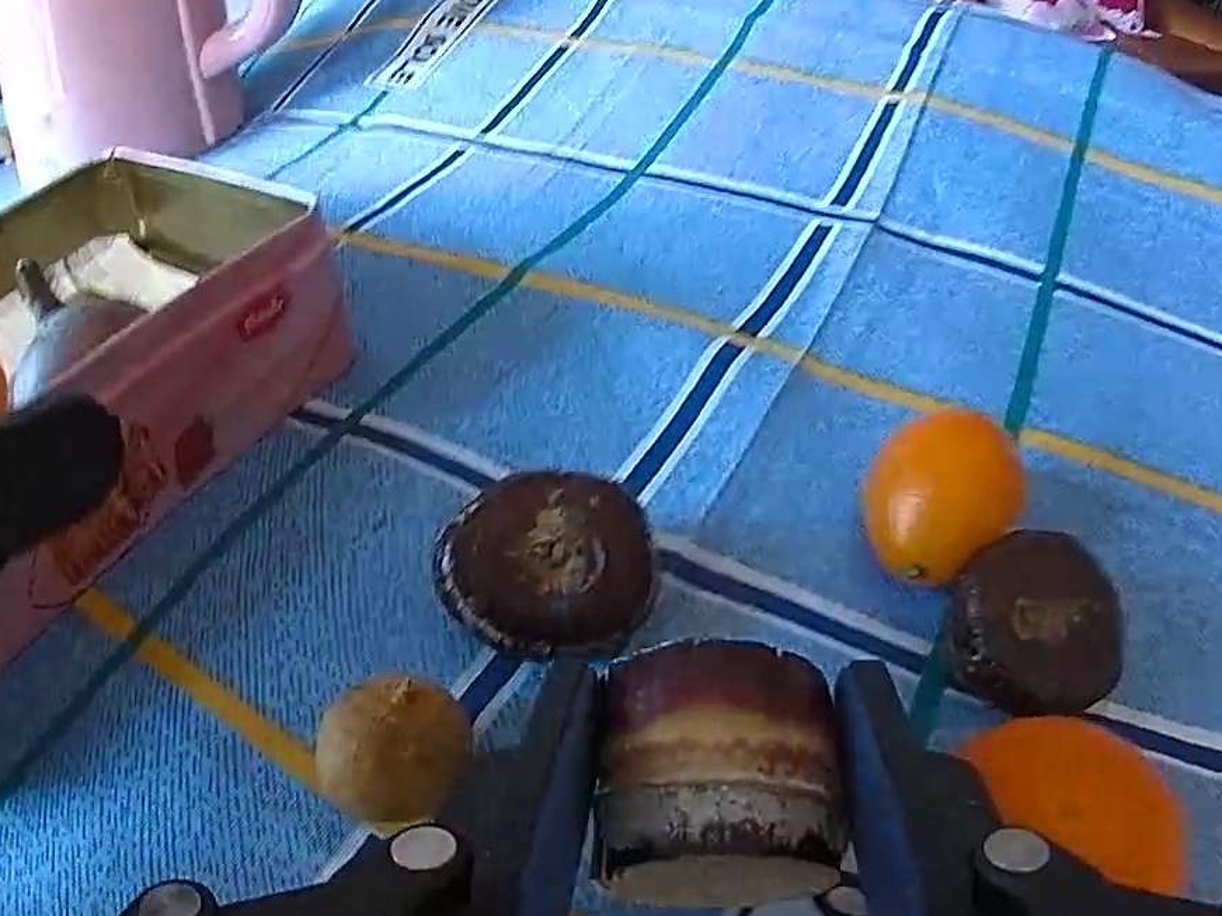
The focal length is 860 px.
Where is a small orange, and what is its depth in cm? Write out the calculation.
Position in the image: (946, 486)
Edges: (874, 548), (1008, 432)
Apparent size = √((1008 − 874)² + (548 − 432)²) = 177 px
True size ≈ 3.8 cm
Depth = focal length × true size / apparent size = 860 × 3.8 / 177 = 18.5 cm
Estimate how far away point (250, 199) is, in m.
0.222
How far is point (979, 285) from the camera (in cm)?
26.6
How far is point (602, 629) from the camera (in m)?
0.154
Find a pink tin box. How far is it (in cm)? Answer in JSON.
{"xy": [142, 239], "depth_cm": 27.8}
